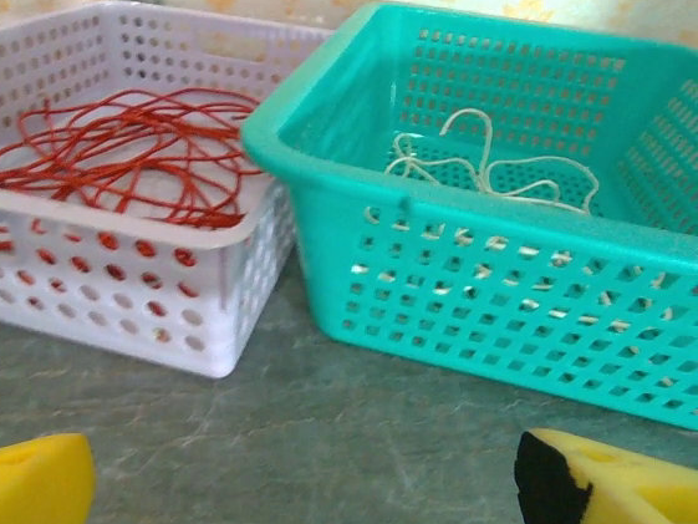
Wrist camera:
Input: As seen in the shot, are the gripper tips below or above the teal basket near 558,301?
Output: below
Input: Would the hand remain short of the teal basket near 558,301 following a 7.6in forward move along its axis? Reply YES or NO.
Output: NO
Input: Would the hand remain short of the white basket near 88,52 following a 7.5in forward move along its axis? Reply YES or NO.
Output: YES
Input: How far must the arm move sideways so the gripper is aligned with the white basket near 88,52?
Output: left: 7.5in
